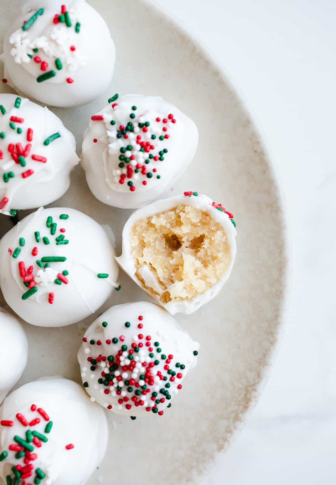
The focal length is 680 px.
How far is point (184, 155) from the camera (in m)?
0.185
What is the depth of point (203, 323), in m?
0.199
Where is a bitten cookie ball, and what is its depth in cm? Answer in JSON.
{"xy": [180, 251], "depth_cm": 18.9}
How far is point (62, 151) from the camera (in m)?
0.184
